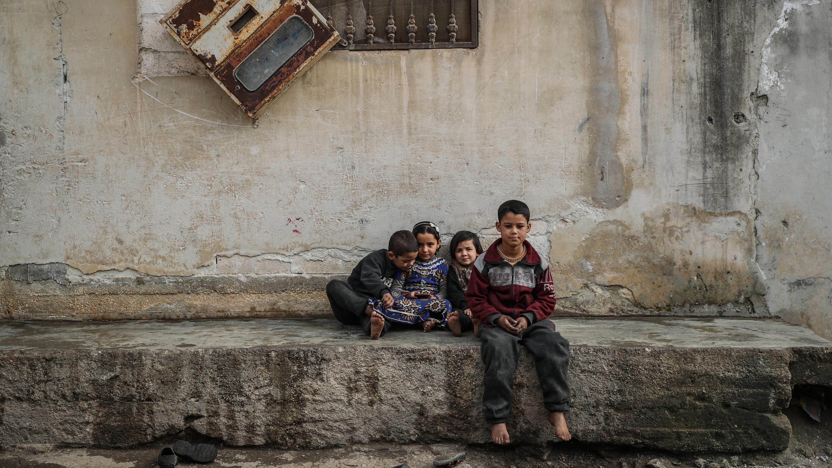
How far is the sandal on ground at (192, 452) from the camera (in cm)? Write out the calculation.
Edges: (173, 448), (217, 454)
Actual span ≈ 20.4 cm
Apparent span = sqrt((217 - 173)^2 + (454 - 448)^2) = 44 px
Focal length ≈ 590 px
Depth = focal length * actual span / apparent span = 590 * 20.4 / 44 = 273.5 cm
